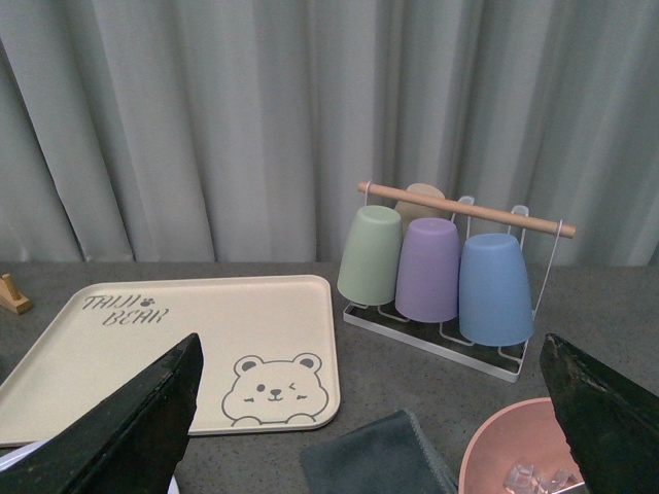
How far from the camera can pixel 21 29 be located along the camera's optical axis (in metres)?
0.50

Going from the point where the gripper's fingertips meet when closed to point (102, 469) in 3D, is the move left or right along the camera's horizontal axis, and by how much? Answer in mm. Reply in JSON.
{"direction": "left", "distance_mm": 43}

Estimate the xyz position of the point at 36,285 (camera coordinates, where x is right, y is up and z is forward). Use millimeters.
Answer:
(-468, -54, 648)

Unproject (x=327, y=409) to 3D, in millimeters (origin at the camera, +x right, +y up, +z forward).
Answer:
(-2, -167, 434)

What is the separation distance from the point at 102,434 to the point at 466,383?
45.9 centimetres

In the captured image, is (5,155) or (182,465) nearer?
(182,465)

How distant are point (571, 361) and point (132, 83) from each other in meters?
0.60

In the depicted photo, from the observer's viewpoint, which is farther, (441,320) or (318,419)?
(441,320)

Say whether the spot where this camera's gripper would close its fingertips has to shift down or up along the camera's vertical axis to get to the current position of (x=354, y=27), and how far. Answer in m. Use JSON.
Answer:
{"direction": "up", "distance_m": 0.316}

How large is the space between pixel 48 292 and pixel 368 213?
51.5 cm

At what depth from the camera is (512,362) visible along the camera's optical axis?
0.48 m

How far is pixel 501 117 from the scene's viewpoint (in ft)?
1.95

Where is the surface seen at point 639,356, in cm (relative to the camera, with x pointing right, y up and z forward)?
(38.3, -12.9, 50.2)

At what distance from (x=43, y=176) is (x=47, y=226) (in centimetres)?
9.2

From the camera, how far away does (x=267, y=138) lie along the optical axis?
587 mm

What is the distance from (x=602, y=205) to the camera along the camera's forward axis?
653mm

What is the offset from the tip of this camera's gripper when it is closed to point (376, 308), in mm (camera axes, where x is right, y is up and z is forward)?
(56, -55, 467)

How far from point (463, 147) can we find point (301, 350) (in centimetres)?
40.4

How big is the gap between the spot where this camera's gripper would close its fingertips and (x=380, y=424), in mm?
331

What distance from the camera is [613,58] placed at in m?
0.54

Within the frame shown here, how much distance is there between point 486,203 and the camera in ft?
2.17

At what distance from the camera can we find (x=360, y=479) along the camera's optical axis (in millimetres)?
360

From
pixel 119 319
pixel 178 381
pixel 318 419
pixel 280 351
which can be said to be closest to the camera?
pixel 178 381

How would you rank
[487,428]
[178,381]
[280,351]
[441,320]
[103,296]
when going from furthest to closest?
[103,296] → [280,351] → [441,320] → [487,428] → [178,381]

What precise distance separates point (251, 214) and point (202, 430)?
0.34m

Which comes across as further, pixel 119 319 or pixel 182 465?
pixel 119 319

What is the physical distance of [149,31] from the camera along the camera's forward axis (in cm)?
51.6
